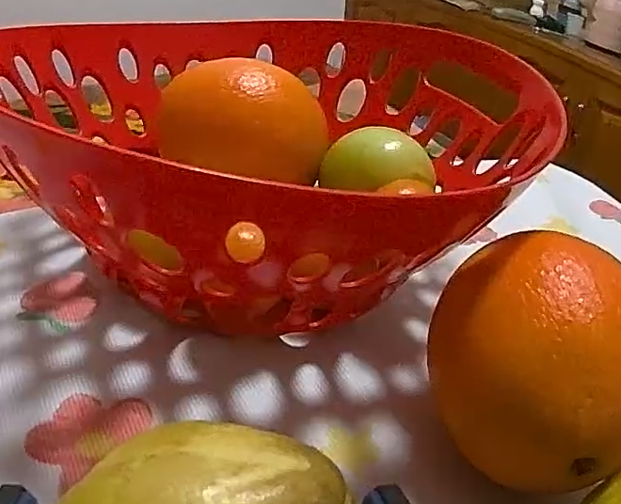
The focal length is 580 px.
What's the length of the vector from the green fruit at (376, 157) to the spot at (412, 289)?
About 6.5 cm.
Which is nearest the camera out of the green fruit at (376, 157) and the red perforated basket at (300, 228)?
The red perforated basket.
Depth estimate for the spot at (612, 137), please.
About 137.0 cm.
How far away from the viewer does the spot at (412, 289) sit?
About 26.9 cm.
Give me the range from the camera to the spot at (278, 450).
About 10.7 cm.
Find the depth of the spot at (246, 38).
About 32.5 cm.
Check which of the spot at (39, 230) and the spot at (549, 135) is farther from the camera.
The spot at (39, 230).
